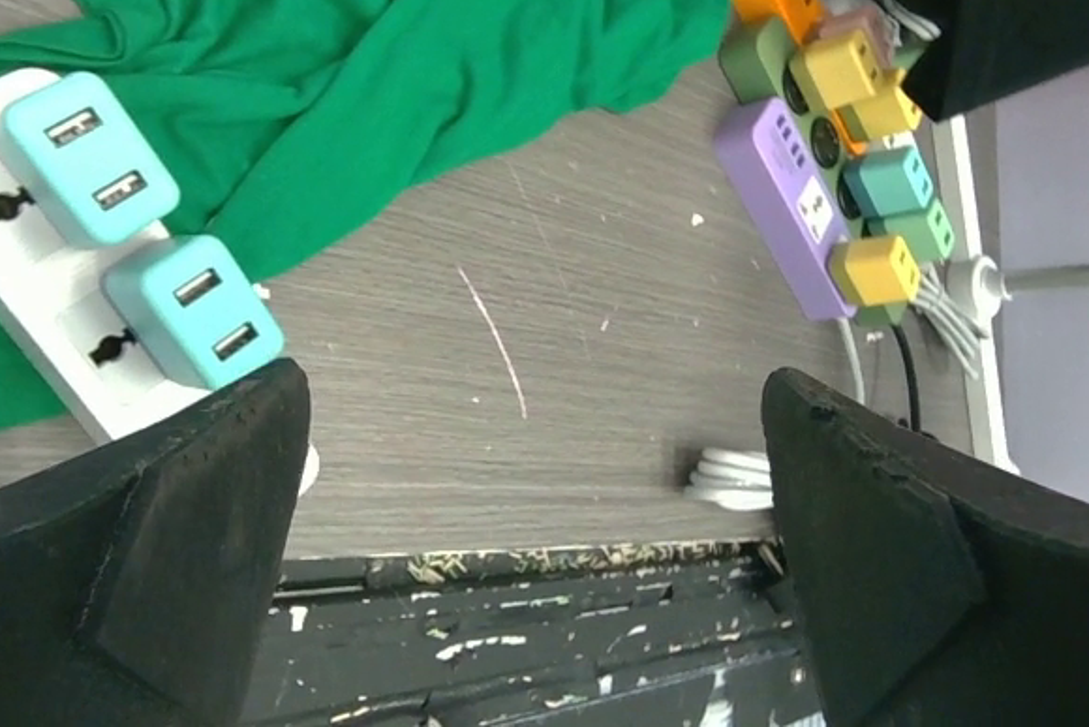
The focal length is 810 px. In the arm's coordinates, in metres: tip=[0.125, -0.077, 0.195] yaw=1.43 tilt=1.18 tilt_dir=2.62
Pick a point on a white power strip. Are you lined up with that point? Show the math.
White power strip: at (34, 277)
Going straight down, the gripper lands at: (180, 391)
Offset right in the picture ≈ -0.054 m
Offset up in the picture ≈ 0.031 m
Picture right, in the arm's axes = (cos(yaw), sin(yaw)) = (cos(1.43), sin(1.43)) = (0.140, 0.990)
Picture up, in the arm's axes = (-sin(yaw), cos(yaw)) = (-0.990, 0.140)
Move = offset right * picture right + offset up * picture up = -0.054 * (0.140, 0.990) + 0.031 * (-0.990, 0.140) = (-0.038, -0.049) m
Goal = tip + move = (0.125, -0.077) + (-0.038, -0.049) = (0.087, -0.126) m
Distance to move = sqrt((-0.038)^2 + (-0.049)^2) = 0.062 m
Lined up (within 0.02 m)? 0.062 >= 0.02, so no
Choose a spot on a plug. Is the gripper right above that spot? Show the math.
Plug: at (68, 143)
Going straight down, the gripper lands at: (180, 391)
Offset right in the picture ≈ -0.058 m
Offset up in the picture ≈ 0.057 m
Picture right, in the arm's axes = (cos(yaw), sin(yaw)) = (cos(1.43), sin(1.43)) = (0.140, 0.990)
Picture up, in the arm's axes = (-sin(yaw), cos(yaw)) = (-0.990, 0.140)
Move = offset right * picture right + offset up * picture up = -0.058 * (0.140, 0.990) + 0.057 * (-0.990, 0.140) = (-0.065, -0.049) m
Goal = tip + move = (0.125, -0.077) + (-0.065, -0.049) = (0.060, -0.126) m
Distance to move = sqrt((-0.065)^2 + (-0.049)^2) = 0.081 m
Lined up (within 0.02 m)? 0.081 >= 0.02, so no
